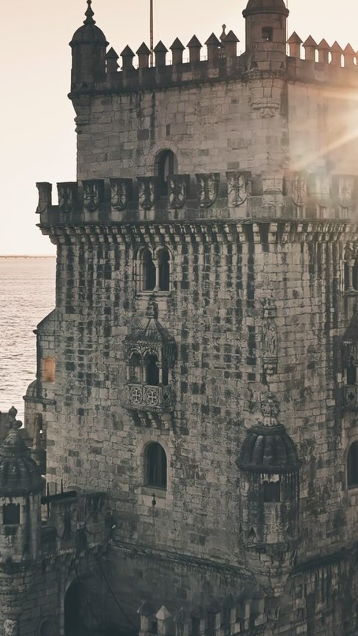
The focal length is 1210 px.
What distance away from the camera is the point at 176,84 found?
1712 inches

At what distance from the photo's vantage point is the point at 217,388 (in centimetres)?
4175

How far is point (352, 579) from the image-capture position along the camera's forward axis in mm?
44348

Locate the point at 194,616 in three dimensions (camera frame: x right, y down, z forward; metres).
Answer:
(0.49, 9.38, 38.68)

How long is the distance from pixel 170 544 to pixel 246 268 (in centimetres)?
1040

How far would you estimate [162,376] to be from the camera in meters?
43.4

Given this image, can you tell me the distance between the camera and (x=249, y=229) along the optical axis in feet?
133

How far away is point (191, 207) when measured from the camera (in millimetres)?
42035

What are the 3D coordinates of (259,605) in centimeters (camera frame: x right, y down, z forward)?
(265, 948, 4049)

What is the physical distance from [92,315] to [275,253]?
8.77 metres

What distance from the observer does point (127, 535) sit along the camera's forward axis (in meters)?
45.2

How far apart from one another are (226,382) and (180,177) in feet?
23.9

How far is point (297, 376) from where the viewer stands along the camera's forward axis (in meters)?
41.4

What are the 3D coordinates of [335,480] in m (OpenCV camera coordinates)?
(5.58, 5.77, 43.42)

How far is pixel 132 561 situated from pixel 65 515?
10.3 ft

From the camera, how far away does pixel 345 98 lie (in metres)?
44.9

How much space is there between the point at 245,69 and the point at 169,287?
26.8ft

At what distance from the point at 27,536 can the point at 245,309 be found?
1069cm
